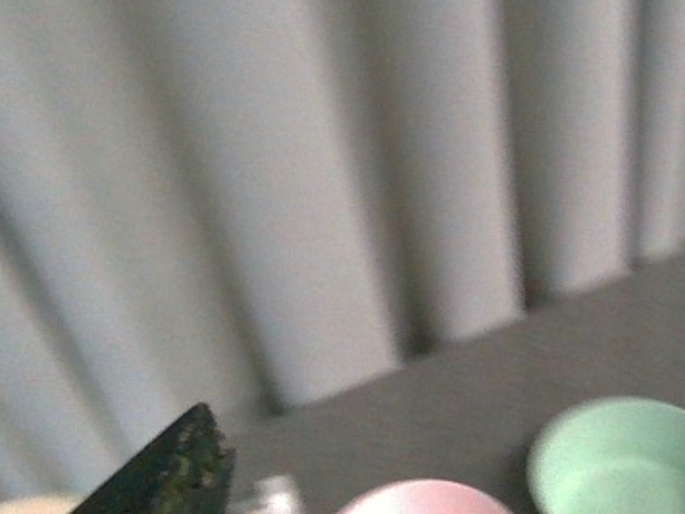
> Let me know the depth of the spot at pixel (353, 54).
About 476 millimeters.
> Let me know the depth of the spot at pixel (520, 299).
About 612 millimeters.
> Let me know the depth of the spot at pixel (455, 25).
About 455 millimeters.
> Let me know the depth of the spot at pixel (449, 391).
About 583 millimeters.
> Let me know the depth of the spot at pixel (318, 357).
About 562 millimeters.
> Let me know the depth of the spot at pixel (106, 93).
About 440 millimeters.
